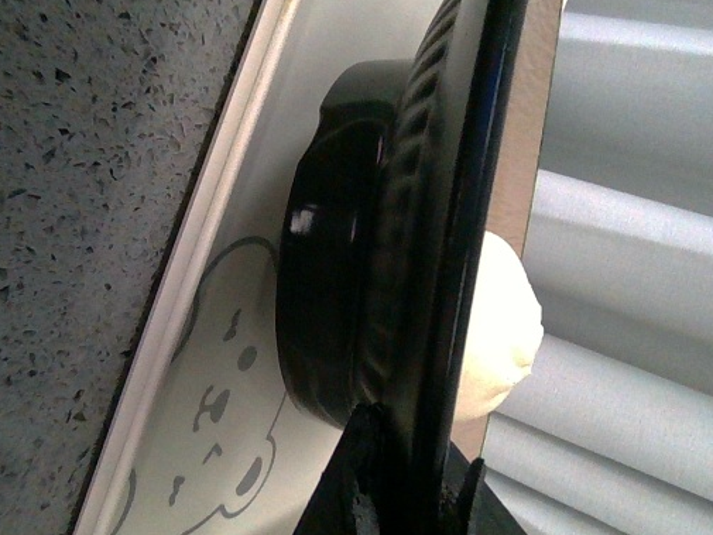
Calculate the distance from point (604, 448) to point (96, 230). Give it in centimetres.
approx. 32.7 cm
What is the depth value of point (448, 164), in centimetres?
approx. 7.2 cm
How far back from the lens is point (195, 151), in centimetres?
approx. 13.7 cm
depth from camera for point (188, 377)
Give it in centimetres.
approx. 15.5 cm
